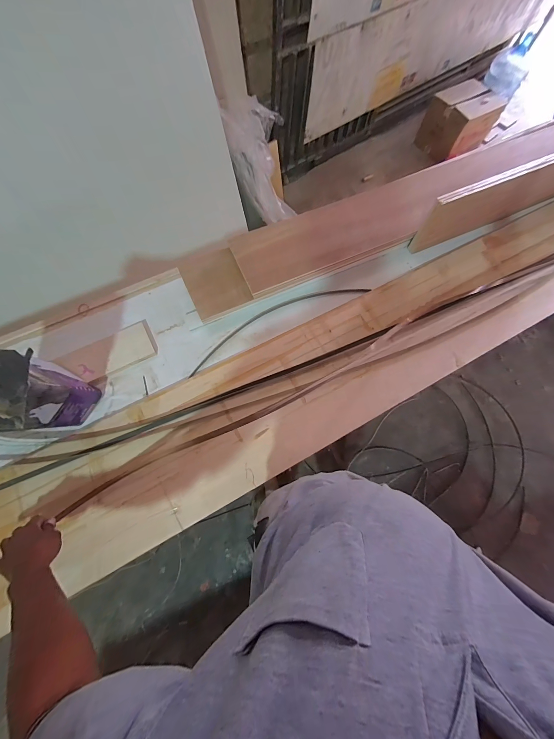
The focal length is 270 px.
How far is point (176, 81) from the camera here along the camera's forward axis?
1.001 m

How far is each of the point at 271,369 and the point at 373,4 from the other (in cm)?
231.5

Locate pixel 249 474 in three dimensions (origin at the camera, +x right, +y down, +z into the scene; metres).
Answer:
(-0.065, 0.247, 0.636)

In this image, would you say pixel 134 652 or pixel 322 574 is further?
pixel 134 652

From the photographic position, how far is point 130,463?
0.639 meters

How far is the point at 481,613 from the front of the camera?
0.741 ft

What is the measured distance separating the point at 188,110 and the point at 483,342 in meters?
1.370

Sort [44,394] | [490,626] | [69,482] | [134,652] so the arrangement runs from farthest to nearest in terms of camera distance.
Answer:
[134,652] → [69,482] → [44,394] → [490,626]

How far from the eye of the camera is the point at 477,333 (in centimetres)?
77.1

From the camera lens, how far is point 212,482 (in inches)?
24.95

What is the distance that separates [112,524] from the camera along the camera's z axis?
61.0 centimetres

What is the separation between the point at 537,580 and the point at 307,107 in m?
2.945

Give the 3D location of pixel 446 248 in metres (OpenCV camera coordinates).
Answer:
(0.535, -0.380, 0.853)

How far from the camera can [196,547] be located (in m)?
1.301

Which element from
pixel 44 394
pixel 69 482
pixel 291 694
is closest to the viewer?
pixel 291 694

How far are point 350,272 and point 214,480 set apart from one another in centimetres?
67.3

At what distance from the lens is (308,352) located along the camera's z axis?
738 millimetres

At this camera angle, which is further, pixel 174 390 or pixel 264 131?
pixel 264 131

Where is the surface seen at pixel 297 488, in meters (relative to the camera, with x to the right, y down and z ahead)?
(0.040, 0.229, 0.521)

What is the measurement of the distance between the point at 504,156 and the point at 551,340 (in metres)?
1.398

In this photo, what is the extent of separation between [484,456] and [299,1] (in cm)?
248.4

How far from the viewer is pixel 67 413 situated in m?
0.612

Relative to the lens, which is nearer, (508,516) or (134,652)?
(134,652)
